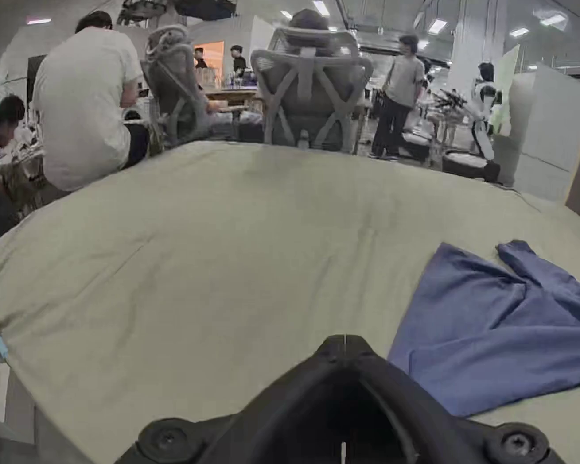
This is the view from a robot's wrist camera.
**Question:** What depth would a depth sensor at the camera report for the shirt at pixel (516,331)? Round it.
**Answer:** approx. 20 centimetres

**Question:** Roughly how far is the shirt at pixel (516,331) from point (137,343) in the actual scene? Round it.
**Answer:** approx. 44 centimetres

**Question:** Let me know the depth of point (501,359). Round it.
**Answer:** approx. 18 centimetres

